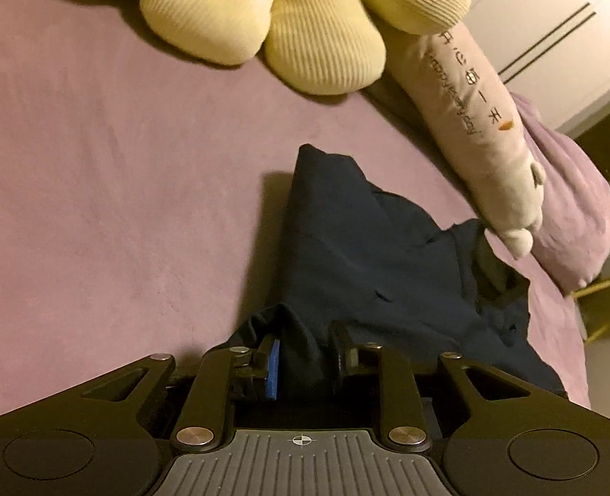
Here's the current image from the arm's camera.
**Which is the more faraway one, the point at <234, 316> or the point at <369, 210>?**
the point at <369, 210>

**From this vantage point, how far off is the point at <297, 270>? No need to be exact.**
194 mm

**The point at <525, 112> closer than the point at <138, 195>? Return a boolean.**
false

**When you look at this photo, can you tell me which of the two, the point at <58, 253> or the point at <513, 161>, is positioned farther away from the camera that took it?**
the point at <513, 161>

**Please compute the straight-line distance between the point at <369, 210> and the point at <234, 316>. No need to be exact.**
116 mm

